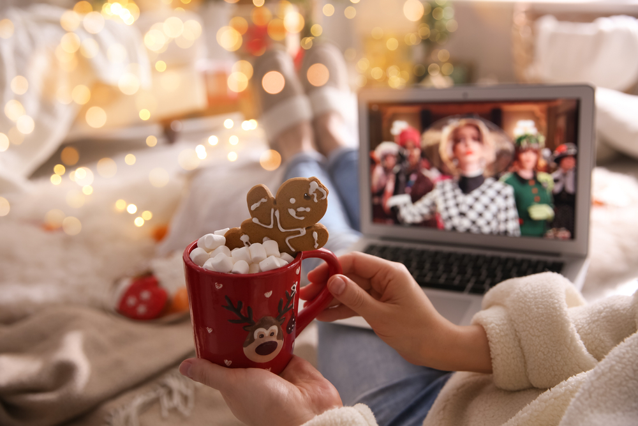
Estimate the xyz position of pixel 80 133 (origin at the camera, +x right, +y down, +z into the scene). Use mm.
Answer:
(-1176, -393, 2289)

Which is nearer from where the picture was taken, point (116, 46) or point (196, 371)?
point (196, 371)

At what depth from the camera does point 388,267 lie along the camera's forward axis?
0.48 meters

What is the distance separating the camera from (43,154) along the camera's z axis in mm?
2031

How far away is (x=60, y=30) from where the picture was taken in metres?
2.07

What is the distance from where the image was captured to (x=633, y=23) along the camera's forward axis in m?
1.69

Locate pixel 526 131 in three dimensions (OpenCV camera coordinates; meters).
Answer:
(0.34, -0.13, 0.76)

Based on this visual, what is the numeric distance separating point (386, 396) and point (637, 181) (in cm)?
94

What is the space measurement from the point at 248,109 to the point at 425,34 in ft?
3.94

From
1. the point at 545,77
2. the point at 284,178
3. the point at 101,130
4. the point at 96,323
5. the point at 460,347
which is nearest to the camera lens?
the point at 460,347

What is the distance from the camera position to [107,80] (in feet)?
7.21

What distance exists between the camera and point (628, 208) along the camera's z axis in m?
1.02

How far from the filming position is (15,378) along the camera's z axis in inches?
29.5

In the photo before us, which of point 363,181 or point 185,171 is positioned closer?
point 363,181

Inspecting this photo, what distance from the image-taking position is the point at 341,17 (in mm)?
3775

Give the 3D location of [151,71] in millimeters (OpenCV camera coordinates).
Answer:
(-935, -791, 2590)

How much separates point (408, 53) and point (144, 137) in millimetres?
1826

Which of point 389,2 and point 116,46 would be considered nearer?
point 116,46

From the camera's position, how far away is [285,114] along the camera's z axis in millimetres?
1541

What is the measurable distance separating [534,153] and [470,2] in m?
2.51

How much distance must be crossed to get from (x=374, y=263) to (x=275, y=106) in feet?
3.87

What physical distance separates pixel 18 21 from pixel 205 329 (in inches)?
87.5

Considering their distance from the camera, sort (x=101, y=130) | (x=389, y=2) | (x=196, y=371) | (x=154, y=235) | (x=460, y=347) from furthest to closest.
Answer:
1. (x=389, y=2)
2. (x=101, y=130)
3. (x=154, y=235)
4. (x=460, y=347)
5. (x=196, y=371)
